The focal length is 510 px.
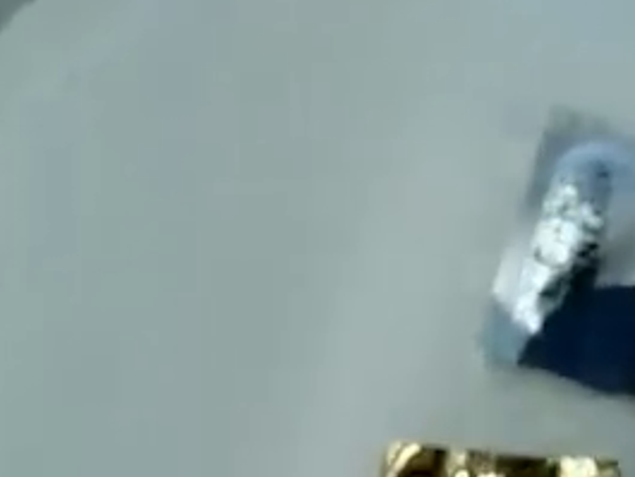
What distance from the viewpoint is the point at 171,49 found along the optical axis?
13.06 inches

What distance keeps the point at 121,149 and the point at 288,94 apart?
0.10 m

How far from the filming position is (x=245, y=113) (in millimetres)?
246

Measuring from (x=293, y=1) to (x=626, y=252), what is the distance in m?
0.28

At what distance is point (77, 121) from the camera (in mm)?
313

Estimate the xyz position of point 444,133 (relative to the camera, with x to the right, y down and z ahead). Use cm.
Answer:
(4.9, -4.3, 19.8)

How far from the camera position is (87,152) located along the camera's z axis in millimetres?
280

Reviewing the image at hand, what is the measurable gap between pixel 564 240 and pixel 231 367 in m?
0.12

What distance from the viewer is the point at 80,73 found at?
37.2cm

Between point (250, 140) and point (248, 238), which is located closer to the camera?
point (248, 238)

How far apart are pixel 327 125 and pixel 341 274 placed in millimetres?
80

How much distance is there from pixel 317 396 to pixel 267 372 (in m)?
0.02

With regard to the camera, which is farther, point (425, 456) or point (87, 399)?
point (87, 399)

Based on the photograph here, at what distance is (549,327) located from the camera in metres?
0.13

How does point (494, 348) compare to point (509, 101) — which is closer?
point (494, 348)

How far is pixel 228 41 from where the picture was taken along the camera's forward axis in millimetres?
308

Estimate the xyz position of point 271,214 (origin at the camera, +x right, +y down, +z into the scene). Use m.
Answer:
(-0.018, -0.009, 0.195)

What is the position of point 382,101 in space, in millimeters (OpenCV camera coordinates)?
(26, -61, 222)

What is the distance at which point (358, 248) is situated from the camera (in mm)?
173

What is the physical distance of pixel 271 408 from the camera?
14.7 centimetres

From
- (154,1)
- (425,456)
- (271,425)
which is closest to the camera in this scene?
(425,456)

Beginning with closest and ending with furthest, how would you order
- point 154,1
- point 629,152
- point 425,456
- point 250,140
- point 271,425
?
point 425,456 < point 271,425 < point 629,152 < point 250,140 < point 154,1

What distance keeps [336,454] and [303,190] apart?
10.2 centimetres
